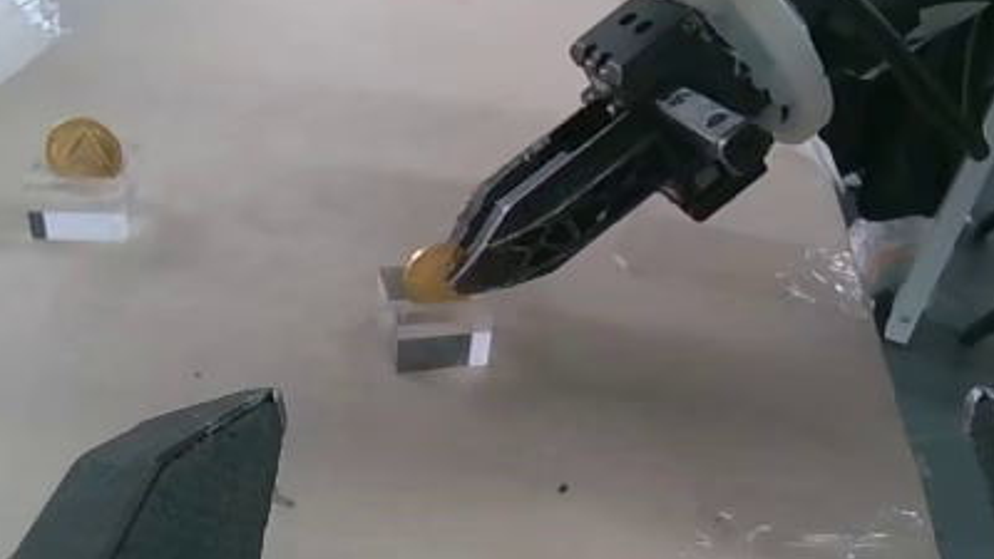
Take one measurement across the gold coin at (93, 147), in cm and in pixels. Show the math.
Actual size ≈ 2.2 cm
Edges: (45, 147), (120, 147)
Size in the image = 120 - 45 = 75 px
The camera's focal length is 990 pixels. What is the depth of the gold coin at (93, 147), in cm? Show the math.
Distance = focal length · actual size / size in the image = 990 · 2.2 / 75 = 29.0 cm
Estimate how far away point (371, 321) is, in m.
0.297
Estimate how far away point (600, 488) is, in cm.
25.6
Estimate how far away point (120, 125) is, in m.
0.373
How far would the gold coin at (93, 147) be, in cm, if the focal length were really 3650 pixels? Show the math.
Distance = focal length · actual size / size in the image = 3650 · 2.2 / 75 = 107.1 cm
